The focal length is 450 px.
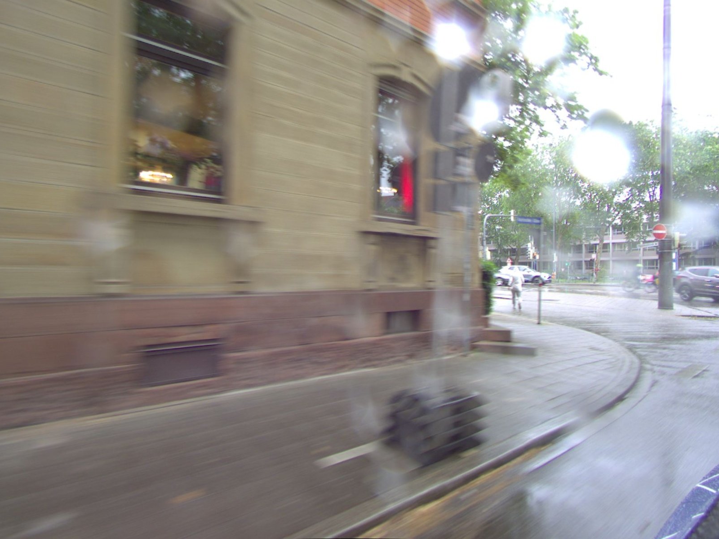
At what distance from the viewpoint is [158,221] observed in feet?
13.8

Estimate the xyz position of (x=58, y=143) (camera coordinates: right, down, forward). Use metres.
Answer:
(-7.05, -2.85, 10.32)

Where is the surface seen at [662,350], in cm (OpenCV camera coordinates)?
(582, 150, 868)

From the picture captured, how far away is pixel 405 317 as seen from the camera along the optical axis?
6.53 metres

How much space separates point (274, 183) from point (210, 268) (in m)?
1.18

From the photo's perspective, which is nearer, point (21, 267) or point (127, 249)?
point (21, 267)

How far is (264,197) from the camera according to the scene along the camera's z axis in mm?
4912

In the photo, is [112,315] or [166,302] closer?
[112,315]

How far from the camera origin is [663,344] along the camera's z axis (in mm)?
9405

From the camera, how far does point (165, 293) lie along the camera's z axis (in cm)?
421

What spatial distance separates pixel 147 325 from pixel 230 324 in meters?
0.80

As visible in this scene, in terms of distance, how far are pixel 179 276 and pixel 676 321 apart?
14.1m

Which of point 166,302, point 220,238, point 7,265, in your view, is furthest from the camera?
point 220,238

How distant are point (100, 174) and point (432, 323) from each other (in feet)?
44.8

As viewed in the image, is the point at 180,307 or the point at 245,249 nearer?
the point at 180,307

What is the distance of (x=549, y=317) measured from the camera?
15445mm

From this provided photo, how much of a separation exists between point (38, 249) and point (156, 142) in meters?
1.49

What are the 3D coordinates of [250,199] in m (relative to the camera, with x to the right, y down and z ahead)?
(-1.18, -0.72, 4.78)

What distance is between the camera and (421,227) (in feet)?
21.2

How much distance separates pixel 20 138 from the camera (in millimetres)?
3518

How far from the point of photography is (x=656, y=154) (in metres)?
50.5

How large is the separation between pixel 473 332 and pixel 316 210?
3.45m

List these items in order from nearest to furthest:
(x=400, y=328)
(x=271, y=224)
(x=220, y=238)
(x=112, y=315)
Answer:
(x=112, y=315) → (x=220, y=238) → (x=271, y=224) → (x=400, y=328)
